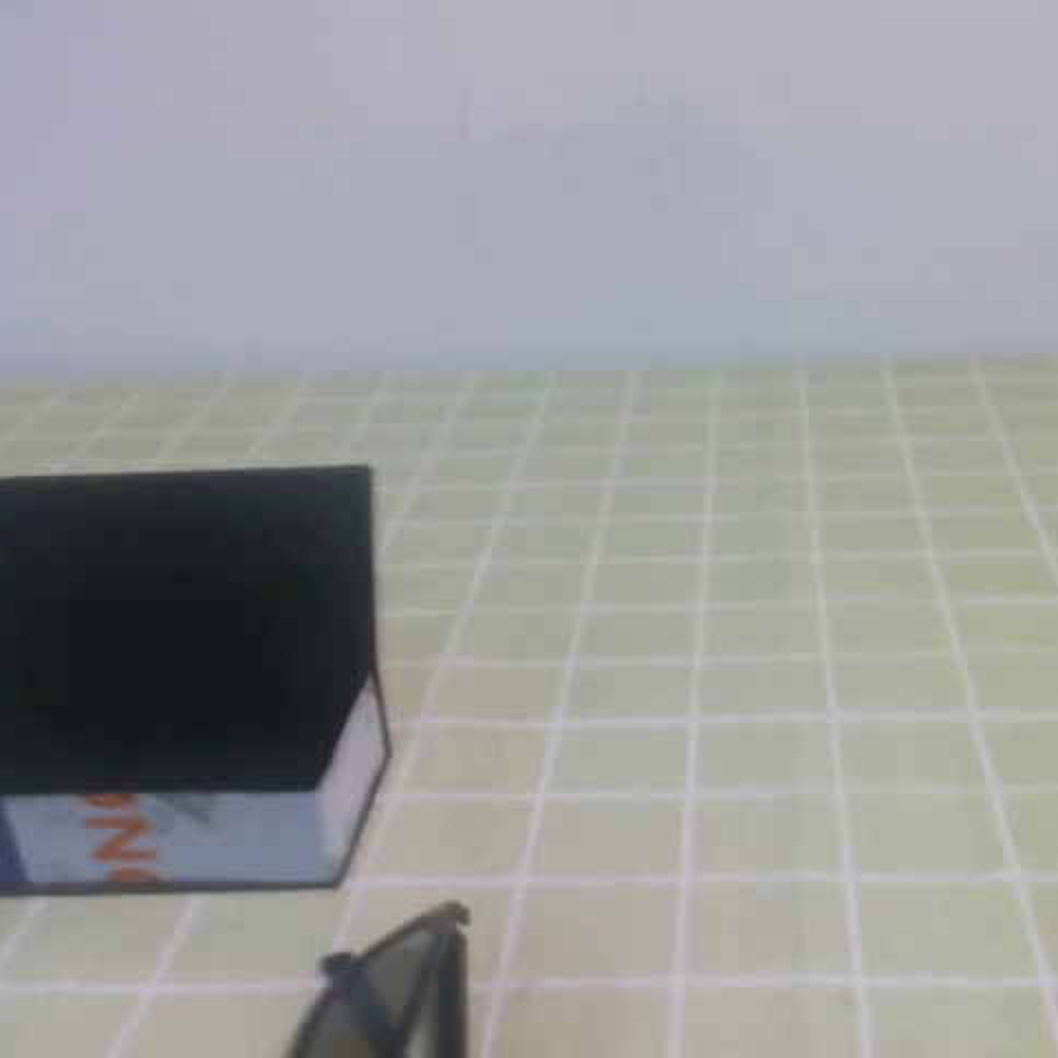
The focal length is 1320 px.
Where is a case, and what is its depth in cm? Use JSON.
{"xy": [179, 640], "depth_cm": 42.9}
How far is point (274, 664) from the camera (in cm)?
42.4
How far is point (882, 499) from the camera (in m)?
0.60
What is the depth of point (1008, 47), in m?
0.67
